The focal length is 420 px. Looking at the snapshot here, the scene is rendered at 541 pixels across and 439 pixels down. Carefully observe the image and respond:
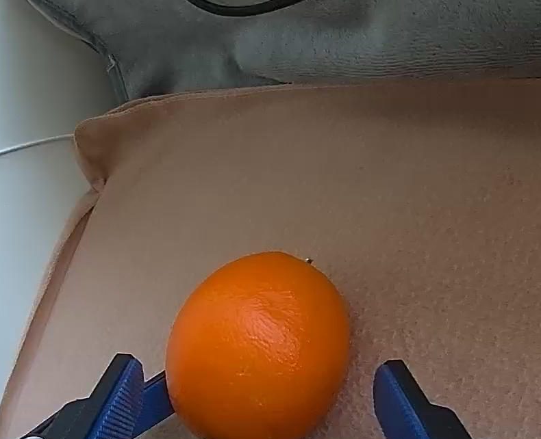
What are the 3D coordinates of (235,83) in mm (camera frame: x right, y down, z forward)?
(-21, -85, 253)

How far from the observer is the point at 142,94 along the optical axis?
29.3cm

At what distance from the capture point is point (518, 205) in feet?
0.44

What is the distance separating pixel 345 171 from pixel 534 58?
98 mm

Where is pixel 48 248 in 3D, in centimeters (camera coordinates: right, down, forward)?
(-18.2, 2.1, 31.3)

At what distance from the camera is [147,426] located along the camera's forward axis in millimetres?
160

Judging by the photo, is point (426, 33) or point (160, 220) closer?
point (426, 33)

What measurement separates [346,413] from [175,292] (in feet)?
0.39

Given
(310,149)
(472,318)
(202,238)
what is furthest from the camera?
(202,238)

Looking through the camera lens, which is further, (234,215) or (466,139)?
(234,215)

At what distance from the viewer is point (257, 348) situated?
12.1cm

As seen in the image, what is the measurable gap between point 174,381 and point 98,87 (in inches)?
10.86

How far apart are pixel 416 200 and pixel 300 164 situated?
2.60 inches

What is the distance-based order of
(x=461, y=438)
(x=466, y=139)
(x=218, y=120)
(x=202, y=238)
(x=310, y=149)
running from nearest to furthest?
(x=461, y=438) < (x=466, y=139) < (x=310, y=149) < (x=202, y=238) < (x=218, y=120)

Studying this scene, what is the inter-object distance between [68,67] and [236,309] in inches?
10.88

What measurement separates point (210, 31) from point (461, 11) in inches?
6.10

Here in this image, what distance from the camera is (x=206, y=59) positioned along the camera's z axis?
0.850 ft

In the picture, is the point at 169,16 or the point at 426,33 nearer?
the point at 426,33

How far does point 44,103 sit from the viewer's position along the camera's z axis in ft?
0.96

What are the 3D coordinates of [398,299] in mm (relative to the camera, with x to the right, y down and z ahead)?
(48, 29, 150)

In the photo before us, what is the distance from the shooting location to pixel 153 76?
28.6 centimetres

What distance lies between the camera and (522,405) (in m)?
0.11

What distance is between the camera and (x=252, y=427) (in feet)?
0.39
